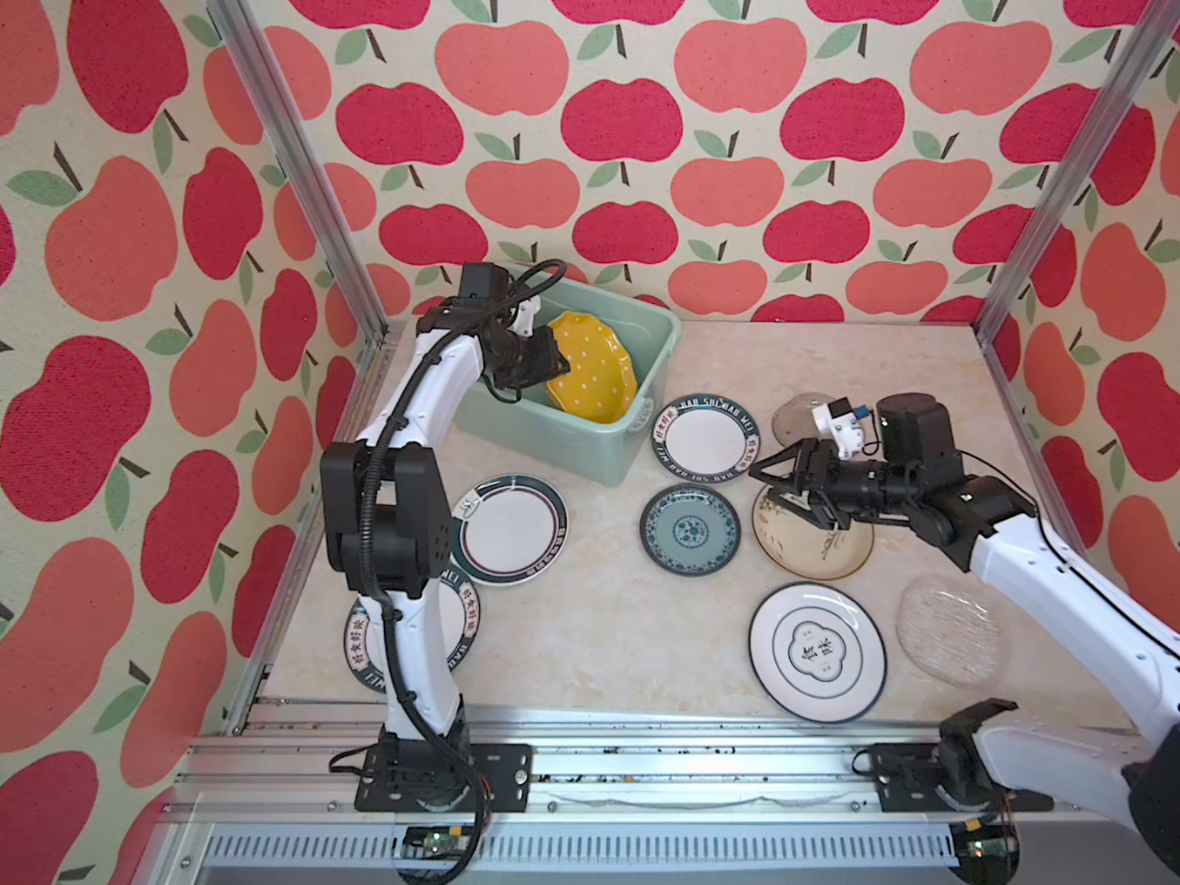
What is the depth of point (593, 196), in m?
1.069
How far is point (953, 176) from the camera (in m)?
1.036
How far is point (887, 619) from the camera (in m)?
0.879
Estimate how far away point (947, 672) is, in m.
0.835
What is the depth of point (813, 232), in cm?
112.2
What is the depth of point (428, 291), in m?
1.209
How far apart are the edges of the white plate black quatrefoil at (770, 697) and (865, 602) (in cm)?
18.2
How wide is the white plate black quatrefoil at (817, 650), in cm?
18.2
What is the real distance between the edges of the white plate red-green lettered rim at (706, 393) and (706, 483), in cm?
17.3
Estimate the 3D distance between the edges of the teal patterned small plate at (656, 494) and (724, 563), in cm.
14.4
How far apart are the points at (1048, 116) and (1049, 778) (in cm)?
88.1
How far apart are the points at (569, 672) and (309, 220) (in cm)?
82.0
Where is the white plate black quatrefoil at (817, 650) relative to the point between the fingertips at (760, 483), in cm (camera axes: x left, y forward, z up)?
-8.8, 7.1, -23.2
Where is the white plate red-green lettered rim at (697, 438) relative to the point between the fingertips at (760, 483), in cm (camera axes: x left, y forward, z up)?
5.2, 29.9, 3.0
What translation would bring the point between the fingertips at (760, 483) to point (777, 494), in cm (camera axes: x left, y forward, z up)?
-2.2, 1.1, -1.6
